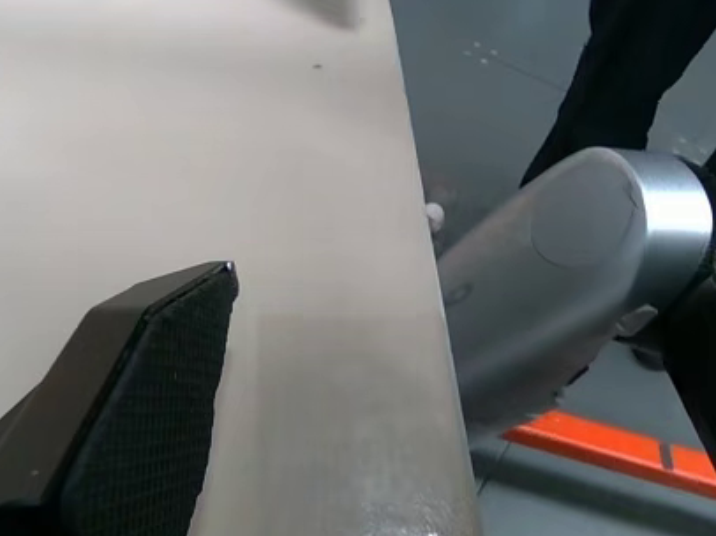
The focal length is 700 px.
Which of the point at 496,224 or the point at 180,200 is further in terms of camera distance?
the point at 496,224

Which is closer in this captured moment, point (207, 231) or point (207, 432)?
point (207, 432)

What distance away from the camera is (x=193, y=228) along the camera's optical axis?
13.1cm

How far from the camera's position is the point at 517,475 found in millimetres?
785

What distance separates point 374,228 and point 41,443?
0.264 ft

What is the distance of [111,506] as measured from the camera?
67mm

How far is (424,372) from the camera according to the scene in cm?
11.4

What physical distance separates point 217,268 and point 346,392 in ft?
0.092

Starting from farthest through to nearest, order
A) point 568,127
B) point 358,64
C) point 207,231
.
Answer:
1. point 568,127
2. point 358,64
3. point 207,231

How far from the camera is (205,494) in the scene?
0.099 m

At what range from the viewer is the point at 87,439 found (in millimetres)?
64

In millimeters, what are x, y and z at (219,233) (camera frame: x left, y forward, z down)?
(25, 130, -6)

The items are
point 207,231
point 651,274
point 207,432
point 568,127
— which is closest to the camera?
point 207,432

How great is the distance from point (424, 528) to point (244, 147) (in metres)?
0.085

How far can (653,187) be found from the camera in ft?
0.959

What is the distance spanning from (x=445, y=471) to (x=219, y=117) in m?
0.089

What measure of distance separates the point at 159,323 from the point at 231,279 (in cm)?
2.9

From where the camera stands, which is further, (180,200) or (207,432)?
(180,200)

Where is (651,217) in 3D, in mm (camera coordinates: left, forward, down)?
(-125, 286, -21)

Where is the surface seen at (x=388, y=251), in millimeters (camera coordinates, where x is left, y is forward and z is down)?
(-6, 131, -3)

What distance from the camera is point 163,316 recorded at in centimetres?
8.1

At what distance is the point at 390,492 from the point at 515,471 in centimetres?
73.6

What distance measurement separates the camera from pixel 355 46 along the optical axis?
0.560ft
